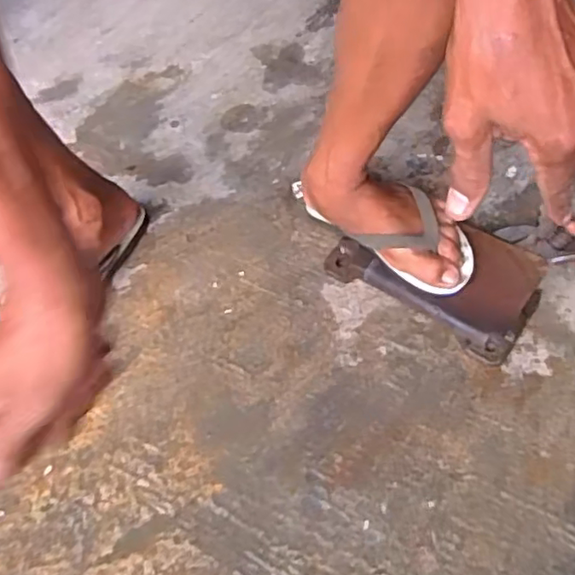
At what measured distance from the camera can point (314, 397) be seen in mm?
666

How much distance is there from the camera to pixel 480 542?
55.7 cm

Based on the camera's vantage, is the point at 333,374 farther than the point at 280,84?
No

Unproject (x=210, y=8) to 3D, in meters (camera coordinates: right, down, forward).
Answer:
(-0.138, -0.537, 1.138)

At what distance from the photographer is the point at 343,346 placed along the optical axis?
68.7 centimetres

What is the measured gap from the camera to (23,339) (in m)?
0.376

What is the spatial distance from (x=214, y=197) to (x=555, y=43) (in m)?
0.615

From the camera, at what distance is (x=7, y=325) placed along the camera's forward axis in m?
0.380

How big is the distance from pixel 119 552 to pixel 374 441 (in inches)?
9.98

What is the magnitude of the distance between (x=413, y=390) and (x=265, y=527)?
0.189 meters

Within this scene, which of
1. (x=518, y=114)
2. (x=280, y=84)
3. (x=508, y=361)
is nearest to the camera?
(x=518, y=114)

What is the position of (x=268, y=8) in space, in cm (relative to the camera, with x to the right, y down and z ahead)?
(-2.9, -52.6, 110.0)

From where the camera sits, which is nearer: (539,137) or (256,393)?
(539,137)

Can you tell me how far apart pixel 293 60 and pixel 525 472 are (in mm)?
729

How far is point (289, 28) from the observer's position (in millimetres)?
1055

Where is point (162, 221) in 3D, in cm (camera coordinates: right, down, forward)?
(-15.6, -9.5, 84.4)

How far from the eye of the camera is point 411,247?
615 millimetres

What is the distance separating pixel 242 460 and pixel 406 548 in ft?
0.592

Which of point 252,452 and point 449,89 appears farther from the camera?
point 252,452

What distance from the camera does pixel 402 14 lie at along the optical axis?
430mm

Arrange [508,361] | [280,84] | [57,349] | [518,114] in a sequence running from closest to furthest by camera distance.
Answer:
[518,114]
[57,349]
[508,361]
[280,84]

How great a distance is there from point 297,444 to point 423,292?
19.9 cm

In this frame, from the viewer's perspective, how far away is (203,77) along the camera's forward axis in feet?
3.325
